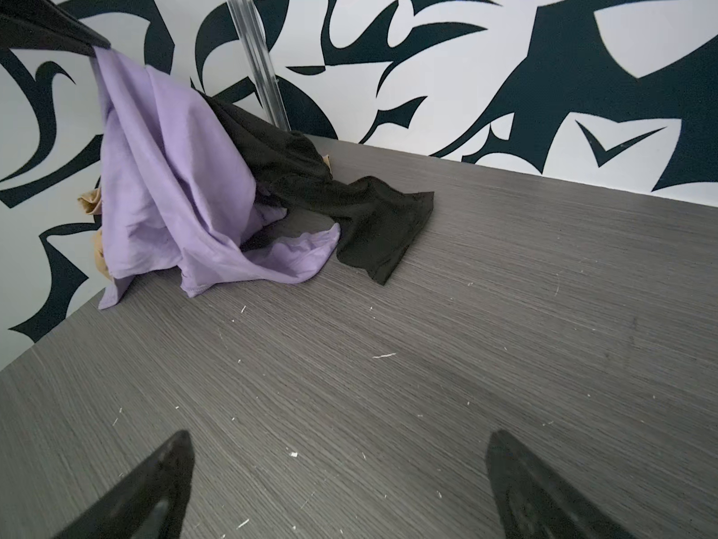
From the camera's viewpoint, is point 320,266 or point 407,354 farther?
point 320,266

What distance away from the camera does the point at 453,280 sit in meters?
0.352

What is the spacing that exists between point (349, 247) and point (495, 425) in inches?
9.51

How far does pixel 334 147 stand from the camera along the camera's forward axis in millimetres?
601

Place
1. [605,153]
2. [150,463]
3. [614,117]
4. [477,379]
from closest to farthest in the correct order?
[150,463]
[477,379]
[614,117]
[605,153]

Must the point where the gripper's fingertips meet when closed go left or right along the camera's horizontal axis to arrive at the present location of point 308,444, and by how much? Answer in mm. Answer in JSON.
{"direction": "left", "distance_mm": 39}

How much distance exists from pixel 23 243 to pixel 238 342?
0.375 m

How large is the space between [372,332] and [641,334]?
24.1 centimetres

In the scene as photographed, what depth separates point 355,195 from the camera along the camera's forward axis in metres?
0.440

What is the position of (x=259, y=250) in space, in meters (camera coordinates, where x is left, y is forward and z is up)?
(0.148, 0.436, 0.026)

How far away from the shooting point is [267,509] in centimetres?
23.7

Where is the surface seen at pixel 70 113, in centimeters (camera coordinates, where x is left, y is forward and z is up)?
(42.0, 41.8, 21.3)

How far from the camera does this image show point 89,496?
10.35 inches

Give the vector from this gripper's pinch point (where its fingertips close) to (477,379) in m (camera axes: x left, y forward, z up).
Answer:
(-0.112, 0.183, -0.042)

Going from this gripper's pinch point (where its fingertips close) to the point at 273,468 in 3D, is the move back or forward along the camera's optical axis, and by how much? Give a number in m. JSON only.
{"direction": "forward", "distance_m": 0.161}

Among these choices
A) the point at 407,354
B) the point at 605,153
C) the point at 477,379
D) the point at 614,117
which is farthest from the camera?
the point at 605,153

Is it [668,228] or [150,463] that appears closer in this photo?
[150,463]

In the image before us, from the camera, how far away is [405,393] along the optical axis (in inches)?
10.99

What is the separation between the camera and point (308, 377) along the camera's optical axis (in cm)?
30.2

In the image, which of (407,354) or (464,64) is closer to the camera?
(407,354)

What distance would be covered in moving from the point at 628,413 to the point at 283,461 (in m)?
0.280

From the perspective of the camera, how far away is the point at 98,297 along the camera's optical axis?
43.6 centimetres

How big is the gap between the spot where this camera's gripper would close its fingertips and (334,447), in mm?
190

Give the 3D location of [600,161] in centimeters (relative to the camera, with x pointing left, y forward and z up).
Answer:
(-31.7, 41.8, 13.3)

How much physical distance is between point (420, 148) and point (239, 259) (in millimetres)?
375

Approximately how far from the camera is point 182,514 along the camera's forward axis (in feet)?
0.270

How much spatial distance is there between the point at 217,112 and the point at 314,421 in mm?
319
